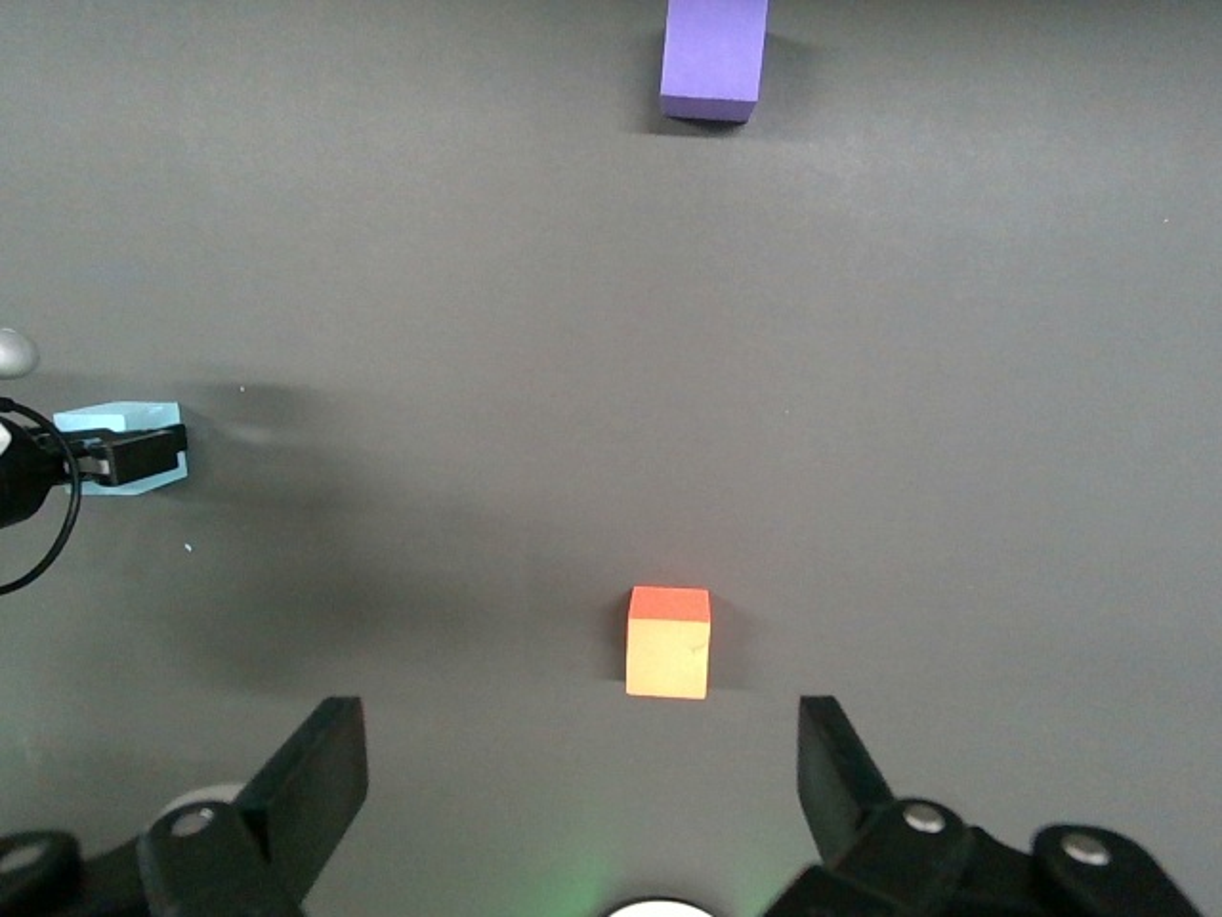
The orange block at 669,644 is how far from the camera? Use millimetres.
562 millimetres
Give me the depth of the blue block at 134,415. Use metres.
0.559 metres
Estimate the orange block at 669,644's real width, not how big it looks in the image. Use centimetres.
6.4 centimetres
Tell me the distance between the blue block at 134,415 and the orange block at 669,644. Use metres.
0.443 metres
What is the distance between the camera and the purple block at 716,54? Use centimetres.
45.5 centimetres
